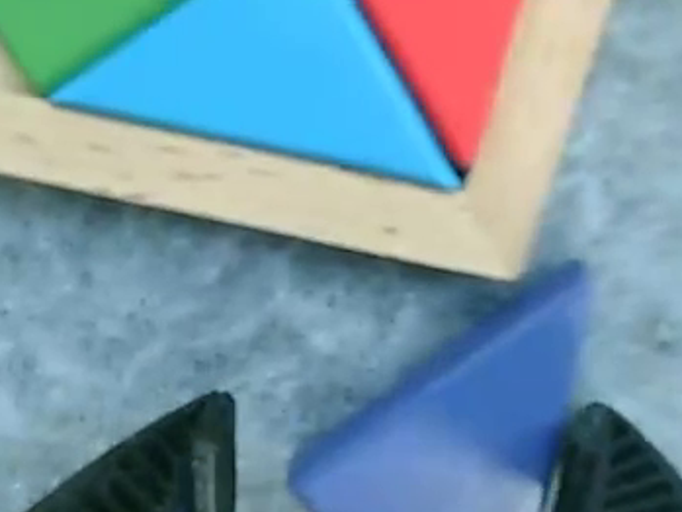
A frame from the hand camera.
<question>the depth at the point at column 14, row 104? Write numbers in words.</question>
<answer>ten centimetres</answer>
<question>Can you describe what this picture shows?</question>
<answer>A gripper's dark fingers are around a dark blue piece on a grey surface, near a wooden frame holding green, light blue and red pieces.</answer>
<question>Along the viewing direction, how far away is the dark blue triangle at column 456, row 469? Write numbers in words.</question>
<answer>eleven centimetres</answer>
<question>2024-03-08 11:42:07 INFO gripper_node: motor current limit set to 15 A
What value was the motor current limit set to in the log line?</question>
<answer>15 A</answer>
<question>Please tell me whether the point at column 258, row 368 or the light blue triangle at column 270, row 61 is farther from the camera.</question>
<answer>the point at column 258, row 368</answer>
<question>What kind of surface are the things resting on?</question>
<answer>A mottled grey surface</answer>
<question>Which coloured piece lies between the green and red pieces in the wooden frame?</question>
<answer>The light blue piece lies between the green and red pieces.</answer>
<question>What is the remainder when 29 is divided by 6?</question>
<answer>The remainder is 5.</answer>
<question>How far are the light blue triangle at column 270, row 61 and the dark blue triangle at column 456, row 469 from each other? Write numbers in words.</question>
<answer>six centimetres</answer>
